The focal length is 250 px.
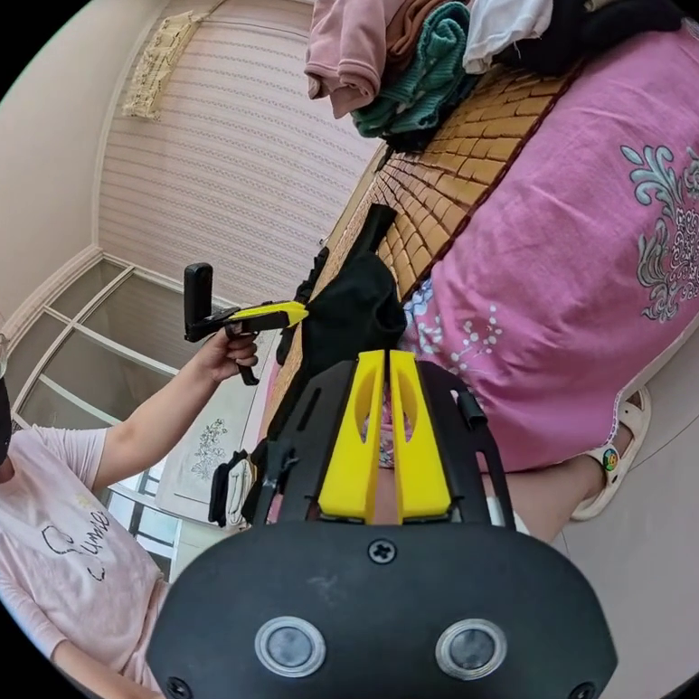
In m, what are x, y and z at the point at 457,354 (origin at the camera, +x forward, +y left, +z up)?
(0.137, -0.062, -0.003)

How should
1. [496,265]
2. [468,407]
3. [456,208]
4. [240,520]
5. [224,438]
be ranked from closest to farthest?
1. [468,407]
2. [496,265]
3. [456,208]
4. [240,520]
5. [224,438]

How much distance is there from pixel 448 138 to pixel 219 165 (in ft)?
6.09

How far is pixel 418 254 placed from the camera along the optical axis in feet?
0.66

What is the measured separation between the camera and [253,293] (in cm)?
210.0

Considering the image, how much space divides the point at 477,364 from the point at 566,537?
47.3cm

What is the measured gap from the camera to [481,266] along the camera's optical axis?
0.409ft

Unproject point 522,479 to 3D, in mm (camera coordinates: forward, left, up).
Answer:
(208, -181, -141)

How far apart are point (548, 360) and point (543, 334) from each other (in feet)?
0.06

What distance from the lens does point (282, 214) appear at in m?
1.66

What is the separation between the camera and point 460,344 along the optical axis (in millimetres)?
137

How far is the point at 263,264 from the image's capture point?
1922mm

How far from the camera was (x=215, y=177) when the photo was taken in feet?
4.73

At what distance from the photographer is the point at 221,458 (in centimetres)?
125.2

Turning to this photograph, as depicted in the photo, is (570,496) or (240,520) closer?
(570,496)

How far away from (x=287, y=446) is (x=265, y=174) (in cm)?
193.5

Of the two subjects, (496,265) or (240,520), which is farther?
(240,520)

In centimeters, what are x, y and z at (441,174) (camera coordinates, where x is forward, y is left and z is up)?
(21.3, -8.9, 18.1)

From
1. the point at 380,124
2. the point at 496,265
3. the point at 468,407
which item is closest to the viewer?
the point at 468,407

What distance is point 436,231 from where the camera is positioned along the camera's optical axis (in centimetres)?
18.3

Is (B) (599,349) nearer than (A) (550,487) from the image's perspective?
Yes

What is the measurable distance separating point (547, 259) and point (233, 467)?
110.2 centimetres

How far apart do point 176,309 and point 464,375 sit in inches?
99.61
